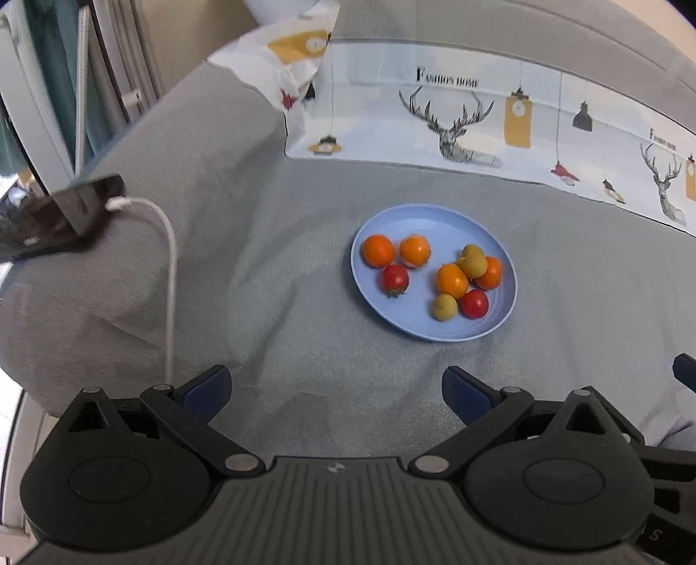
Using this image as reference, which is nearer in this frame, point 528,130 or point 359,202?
point 359,202

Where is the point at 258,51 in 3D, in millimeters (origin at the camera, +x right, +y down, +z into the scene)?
(-134, -394, 413)

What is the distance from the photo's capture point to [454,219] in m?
0.399

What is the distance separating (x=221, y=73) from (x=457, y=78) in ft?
1.418

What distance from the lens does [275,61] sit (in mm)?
438

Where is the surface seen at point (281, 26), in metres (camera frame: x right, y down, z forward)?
(-0.099, -0.449, 0.407)

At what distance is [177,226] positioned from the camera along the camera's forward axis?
248mm

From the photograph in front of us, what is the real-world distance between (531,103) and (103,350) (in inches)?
29.92

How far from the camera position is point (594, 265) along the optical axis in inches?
14.86

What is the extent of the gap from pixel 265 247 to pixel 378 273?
0.458 feet

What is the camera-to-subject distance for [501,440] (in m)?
0.069

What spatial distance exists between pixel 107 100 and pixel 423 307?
82.6 cm

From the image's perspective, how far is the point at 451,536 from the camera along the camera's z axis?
0.039 meters

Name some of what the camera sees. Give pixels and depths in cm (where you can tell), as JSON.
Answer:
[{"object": "white charging cable", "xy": [172, 261]}, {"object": "light blue plate", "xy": [392, 226], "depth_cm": 39.7}, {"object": "black phone", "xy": [52, 217]}]

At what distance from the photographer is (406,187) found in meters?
0.465

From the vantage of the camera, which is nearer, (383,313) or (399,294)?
(383,313)

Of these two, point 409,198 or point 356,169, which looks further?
point 356,169

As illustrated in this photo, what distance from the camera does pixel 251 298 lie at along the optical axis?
340 millimetres
